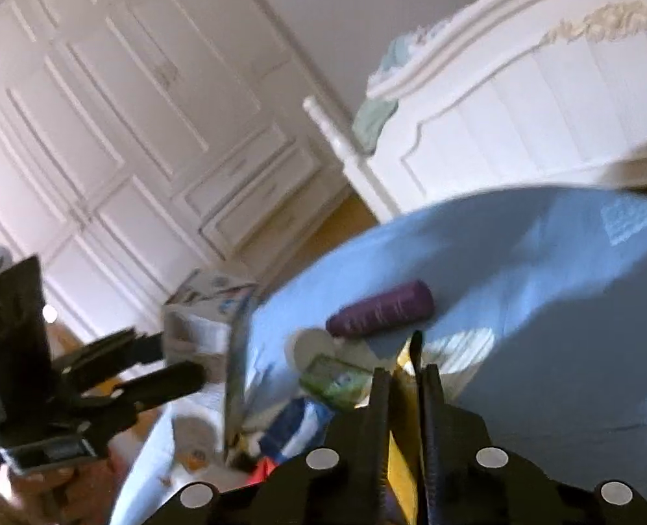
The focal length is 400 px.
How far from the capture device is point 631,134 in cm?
68.6

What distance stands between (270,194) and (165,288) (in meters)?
0.845

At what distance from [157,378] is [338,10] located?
2.993 meters

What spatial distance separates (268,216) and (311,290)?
2058mm

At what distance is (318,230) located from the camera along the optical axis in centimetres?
254.4

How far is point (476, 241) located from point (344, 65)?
2.811 metres

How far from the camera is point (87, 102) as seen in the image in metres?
1.871

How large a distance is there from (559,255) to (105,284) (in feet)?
7.085

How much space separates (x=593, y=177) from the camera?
2.757ft

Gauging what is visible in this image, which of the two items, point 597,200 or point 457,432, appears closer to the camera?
point 457,432

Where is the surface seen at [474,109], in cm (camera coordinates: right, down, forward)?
(37.3, -40.3, 93.5)

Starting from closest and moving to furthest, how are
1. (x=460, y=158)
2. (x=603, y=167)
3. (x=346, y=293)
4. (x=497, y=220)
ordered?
(x=497, y=220)
(x=346, y=293)
(x=603, y=167)
(x=460, y=158)

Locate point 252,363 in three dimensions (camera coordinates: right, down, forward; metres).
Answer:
(-0.073, 0.100, 0.394)

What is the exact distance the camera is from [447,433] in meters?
0.084

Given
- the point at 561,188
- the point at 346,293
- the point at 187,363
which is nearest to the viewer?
the point at 187,363

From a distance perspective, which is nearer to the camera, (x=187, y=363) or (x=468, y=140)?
(x=187, y=363)

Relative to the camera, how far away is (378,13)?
2.504 m

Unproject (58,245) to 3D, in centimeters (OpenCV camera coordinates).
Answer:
(-141.9, -10.8, 178.8)

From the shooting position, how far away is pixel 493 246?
0.890 feet

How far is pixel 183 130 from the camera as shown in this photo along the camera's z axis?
218.1 cm

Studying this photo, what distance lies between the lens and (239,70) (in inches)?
93.59

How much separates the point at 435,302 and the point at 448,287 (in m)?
0.015

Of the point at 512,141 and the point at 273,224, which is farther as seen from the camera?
the point at 273,224
